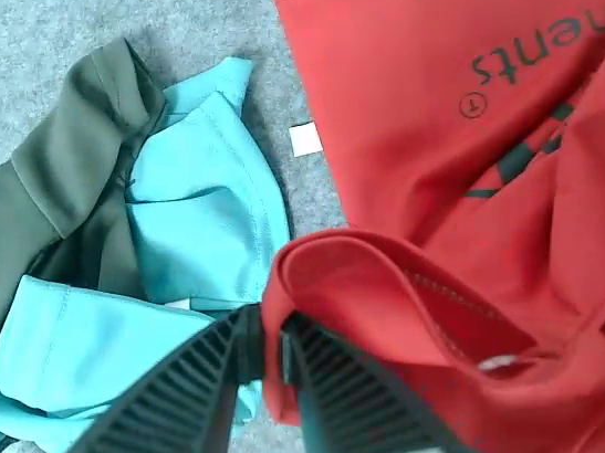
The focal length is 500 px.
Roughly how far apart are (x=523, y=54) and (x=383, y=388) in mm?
164

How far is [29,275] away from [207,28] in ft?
0.48

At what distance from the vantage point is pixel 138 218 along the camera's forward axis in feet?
0.77

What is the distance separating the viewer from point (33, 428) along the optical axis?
8.63 inches

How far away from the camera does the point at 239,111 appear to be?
23.4cm

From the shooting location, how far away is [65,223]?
21.9cm

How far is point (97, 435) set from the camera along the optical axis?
83 mm

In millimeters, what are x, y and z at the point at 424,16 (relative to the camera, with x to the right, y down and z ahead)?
(51, -88, 211)

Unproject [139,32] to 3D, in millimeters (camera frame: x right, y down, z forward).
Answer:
(-85, -102, 264)

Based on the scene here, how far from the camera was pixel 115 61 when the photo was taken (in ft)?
0.78

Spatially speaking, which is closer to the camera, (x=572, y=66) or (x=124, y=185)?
(x=572, y=66)

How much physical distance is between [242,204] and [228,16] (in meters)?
0.10

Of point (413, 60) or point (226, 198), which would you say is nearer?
point (413, 60)

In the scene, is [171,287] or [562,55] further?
[171,287]

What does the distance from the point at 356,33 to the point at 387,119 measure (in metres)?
0.04

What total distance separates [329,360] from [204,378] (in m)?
0.03

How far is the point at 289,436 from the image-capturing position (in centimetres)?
25.5

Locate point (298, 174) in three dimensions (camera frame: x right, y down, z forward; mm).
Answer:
(-2, -26, 247)

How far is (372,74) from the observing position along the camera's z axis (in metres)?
0.21

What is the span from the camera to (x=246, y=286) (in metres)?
0.24
